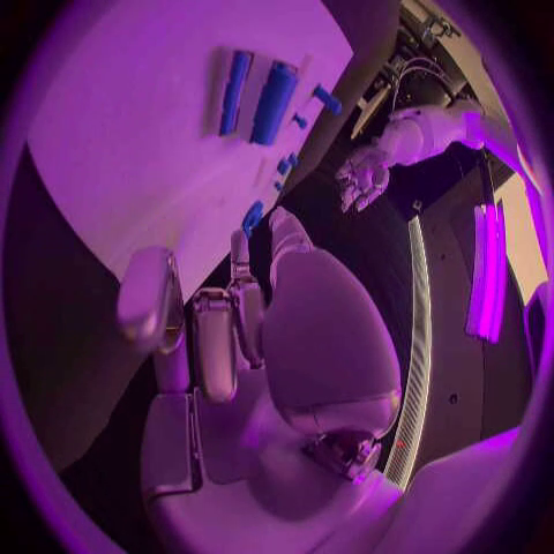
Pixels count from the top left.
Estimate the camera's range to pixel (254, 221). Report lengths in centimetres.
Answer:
32.8
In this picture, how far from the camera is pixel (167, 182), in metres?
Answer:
0.104
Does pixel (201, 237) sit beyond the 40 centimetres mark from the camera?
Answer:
no
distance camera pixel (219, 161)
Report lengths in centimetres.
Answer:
14.4
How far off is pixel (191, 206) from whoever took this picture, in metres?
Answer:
0.151
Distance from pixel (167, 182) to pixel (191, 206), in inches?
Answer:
1.9
